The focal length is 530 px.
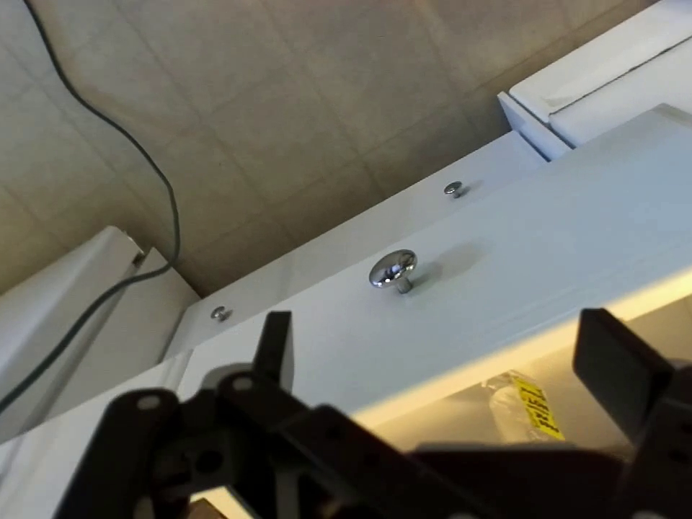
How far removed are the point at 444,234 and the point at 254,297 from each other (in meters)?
0.653

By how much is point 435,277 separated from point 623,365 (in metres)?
0.171

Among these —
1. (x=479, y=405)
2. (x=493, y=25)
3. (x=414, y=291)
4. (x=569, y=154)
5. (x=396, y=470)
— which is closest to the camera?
(x=396, y=470)

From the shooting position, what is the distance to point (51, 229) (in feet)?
3.672

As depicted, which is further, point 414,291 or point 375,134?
point 375,134

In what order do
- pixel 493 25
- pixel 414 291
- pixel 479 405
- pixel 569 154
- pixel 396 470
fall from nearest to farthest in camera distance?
1. pixel 396 470
2. pixel 414 291
3. pixel 569 154
4. pixel 479 405
5. pixel 493 25

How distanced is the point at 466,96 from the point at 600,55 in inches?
9.36

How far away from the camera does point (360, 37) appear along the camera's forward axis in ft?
3.188

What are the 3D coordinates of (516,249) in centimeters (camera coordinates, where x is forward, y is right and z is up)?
(28.5, 9.1, 0.6)

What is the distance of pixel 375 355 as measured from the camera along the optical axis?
28.0cm

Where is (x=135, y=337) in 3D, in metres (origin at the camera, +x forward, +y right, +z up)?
(0.927, -0.371, -0.138)

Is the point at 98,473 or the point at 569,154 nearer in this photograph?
the point at 98,473

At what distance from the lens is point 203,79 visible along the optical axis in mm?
1000

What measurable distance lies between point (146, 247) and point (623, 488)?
3.832 feet

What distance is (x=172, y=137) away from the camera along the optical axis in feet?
3.443

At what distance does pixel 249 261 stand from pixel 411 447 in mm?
794

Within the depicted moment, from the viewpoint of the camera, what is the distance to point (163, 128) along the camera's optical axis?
40.94 inches

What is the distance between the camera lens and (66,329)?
82.2 centimetres

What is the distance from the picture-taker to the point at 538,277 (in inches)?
10.13

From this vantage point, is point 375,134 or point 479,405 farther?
point 375,134

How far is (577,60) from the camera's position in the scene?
899mm

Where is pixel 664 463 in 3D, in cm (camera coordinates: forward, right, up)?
(8.3, 4.9, -3.2)

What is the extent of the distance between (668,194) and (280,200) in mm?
909
